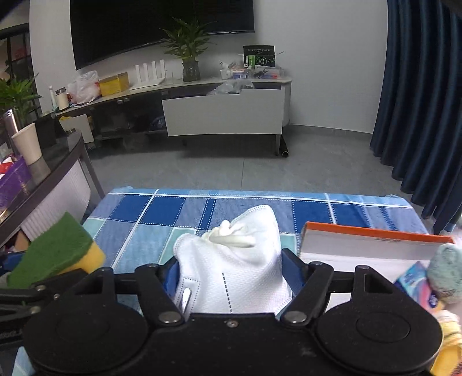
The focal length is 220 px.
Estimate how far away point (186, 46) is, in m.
0.96
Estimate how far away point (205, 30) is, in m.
0.97
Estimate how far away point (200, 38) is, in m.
0.97
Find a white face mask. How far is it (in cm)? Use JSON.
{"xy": [230, 269], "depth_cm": 11.0}
